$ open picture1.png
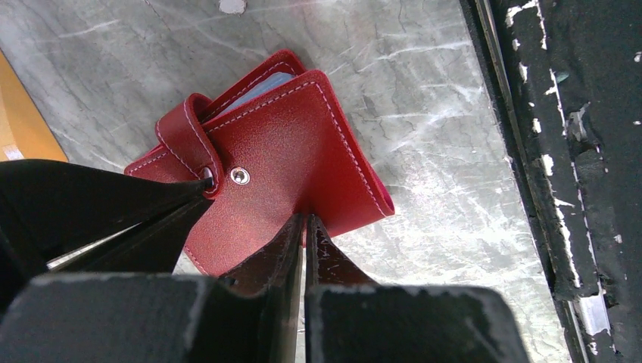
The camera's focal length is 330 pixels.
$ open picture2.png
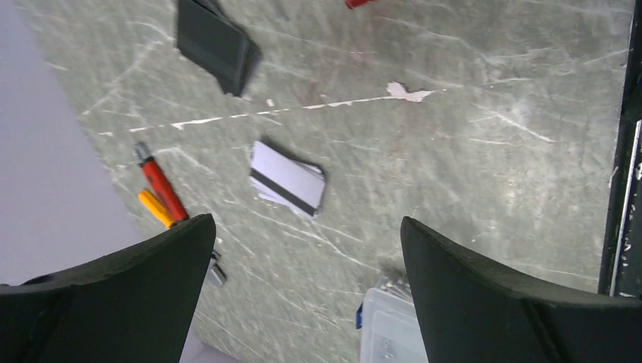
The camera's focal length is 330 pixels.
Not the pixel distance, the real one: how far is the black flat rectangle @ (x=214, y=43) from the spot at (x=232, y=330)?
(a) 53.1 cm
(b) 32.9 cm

a

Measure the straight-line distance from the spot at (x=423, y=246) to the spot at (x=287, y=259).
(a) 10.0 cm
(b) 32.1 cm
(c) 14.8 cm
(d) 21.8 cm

b

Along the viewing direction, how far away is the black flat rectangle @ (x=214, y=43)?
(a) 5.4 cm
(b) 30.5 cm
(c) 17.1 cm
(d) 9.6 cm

b

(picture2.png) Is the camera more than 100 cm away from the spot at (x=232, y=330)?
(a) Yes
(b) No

b

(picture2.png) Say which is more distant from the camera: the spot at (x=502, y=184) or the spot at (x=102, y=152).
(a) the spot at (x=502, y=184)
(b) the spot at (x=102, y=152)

b

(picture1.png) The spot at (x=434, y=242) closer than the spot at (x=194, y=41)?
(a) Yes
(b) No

b

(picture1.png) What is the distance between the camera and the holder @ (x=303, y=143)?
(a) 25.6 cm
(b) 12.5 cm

b

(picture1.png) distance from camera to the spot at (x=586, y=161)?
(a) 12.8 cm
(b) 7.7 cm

a

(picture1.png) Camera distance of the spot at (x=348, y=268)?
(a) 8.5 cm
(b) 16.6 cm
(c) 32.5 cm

a

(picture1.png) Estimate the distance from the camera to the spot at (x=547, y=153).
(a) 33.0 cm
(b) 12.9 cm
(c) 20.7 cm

b

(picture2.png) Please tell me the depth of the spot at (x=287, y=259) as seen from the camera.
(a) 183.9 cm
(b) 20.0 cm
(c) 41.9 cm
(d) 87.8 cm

c

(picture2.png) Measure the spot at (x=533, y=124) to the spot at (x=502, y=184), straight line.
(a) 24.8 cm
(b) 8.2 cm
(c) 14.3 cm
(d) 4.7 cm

d

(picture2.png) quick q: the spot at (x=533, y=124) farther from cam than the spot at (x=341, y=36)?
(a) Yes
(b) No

b

